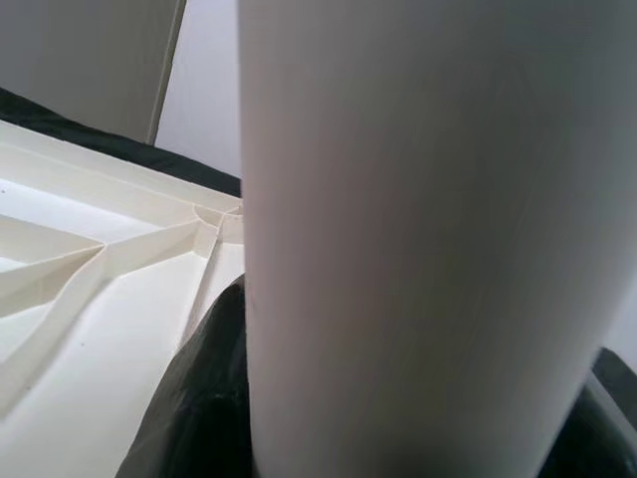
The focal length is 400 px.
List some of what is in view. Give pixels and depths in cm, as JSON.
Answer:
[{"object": "leg", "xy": [438, 239], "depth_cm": 4.6}]

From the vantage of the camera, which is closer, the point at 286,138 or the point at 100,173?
the point at 286,138

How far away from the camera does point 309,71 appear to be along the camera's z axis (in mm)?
45

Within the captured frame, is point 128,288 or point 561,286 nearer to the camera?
point 561,286

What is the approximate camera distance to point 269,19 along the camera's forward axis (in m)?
0.046

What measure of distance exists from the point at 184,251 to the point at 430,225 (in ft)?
1.158

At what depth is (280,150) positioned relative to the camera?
1.92 inches

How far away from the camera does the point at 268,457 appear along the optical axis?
0.061 meters

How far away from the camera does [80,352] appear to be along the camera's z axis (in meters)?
0.216

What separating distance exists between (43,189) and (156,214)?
9.6cm

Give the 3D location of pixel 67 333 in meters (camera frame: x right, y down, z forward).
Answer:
(-0.140, 0.055, 0.224)

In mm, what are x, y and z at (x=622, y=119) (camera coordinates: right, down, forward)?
(32, -12, 43)

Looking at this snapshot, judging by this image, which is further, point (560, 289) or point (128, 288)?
point (128, 288)

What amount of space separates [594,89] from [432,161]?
0.058 feet

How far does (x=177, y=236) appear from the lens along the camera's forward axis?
377 mm

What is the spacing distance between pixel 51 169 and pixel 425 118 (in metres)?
0.426

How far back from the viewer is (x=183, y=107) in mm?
593

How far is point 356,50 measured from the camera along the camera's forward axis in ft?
0.141
